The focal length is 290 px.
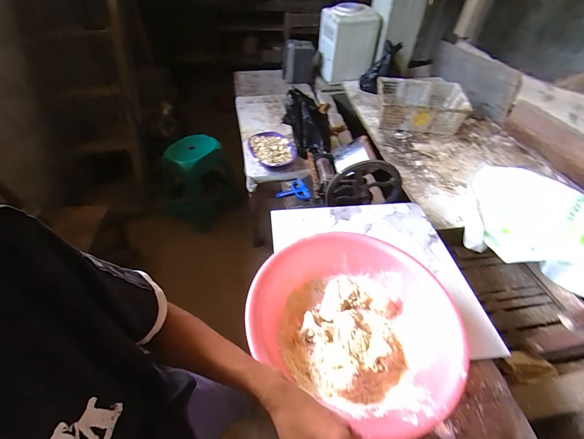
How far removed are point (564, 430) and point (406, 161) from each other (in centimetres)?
114.8

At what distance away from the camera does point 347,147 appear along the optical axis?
3.681ft

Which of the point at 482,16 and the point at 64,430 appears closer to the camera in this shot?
the point at 64,430

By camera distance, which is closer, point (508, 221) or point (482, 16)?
point (508, 221)

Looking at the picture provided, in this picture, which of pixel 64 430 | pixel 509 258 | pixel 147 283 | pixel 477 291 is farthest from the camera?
pixel 477 291

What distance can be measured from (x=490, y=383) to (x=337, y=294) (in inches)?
14.07

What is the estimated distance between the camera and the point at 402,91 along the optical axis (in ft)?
6.326

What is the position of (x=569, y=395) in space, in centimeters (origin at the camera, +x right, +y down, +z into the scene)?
(72.7, 46.1, 77.8)

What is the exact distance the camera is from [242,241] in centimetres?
202.0

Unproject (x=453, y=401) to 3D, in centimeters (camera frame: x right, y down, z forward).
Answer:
(26.2, 29.7, 47.8)

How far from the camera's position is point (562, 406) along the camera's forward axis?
2.566ft

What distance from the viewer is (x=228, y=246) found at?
81.10 inches

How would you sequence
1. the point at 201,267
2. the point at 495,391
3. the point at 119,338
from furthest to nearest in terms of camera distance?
the point at 201,267
the point at 495,391
the point at 119,338

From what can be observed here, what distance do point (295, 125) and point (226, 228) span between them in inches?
35.88

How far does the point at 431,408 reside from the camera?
1.557 feet

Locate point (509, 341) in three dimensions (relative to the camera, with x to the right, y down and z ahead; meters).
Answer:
(0.782, 0.439, 1.059)

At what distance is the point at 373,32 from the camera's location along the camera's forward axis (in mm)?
2104

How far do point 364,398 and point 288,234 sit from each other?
0.515 meters

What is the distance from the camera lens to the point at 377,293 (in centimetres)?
71.9

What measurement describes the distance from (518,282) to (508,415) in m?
0.855

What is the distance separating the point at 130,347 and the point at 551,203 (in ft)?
4.404

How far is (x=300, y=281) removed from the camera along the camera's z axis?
72.3 centimetres

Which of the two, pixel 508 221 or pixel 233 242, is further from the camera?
pixel 233 242
